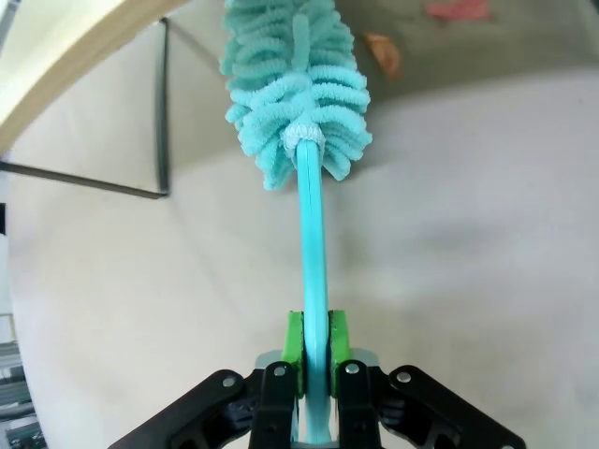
Check whether the teal duster at (x=314, y=243) lies at a greater depth than pixel (x=527, y=39). Write 1 for yes and 0 for no.
=> 0
Check whether pixel (x=311, y=225) lies at a greater depth than pixel (x=402, y=82). Write 1 for yes and 0 for no.
=> 0
Check whether pixel (x=363, y=237) lies at a greater depth than pixel (x=102, y=73). Write 1 for yes and 0 for no.
=> 0
distance from camera to pixel (x=190, y=230) (inches)?
=> Approximately 10.3 in
Checking: how far is pixel (x=182, y=361) from my camera right now (inches)?
=> Approximately 10.2 in
